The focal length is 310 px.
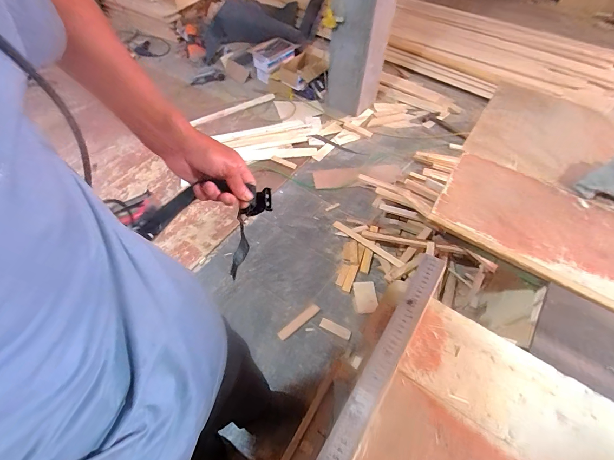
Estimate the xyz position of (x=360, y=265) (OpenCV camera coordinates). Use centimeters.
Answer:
(25.7, 17.0, 151.0)

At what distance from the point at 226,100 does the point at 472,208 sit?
2.174m

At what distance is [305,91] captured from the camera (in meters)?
2.258

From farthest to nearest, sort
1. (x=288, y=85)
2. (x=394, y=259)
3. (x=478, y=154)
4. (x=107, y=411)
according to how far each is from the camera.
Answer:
(x=288, y=85) > (x=394, y=259) > (x=478, y=154) > (x=107, y=411)

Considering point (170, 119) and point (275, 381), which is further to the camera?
point (275, 381)

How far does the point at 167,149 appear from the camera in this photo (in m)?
0.386

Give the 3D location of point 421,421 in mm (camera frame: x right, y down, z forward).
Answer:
(166, 279, 459)

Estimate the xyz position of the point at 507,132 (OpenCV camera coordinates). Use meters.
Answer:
(0.534, -0.260, 0.845)

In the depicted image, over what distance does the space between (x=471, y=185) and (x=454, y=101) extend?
1809 millimetres

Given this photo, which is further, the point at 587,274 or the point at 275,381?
the point at 275,381

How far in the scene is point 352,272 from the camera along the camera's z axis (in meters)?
1.498

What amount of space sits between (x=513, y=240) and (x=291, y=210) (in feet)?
4.000

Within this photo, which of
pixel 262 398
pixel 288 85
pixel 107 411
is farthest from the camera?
pixel 288 85

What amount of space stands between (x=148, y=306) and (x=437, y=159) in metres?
1.884

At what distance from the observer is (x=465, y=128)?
2.046 m

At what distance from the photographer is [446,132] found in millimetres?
2084

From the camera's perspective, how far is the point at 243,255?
2.260ft

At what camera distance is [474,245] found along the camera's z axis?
2.119 ft

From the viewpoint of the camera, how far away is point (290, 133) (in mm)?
2052

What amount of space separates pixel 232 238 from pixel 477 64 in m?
2.210

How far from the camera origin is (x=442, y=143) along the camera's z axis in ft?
6.660

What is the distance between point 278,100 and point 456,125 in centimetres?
127.5

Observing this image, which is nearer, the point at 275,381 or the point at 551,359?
the point at 551,359
